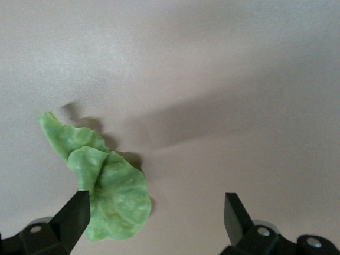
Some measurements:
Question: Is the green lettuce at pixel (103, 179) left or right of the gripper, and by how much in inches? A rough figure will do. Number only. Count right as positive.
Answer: -2

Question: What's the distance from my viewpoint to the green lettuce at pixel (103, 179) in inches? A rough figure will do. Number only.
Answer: 8

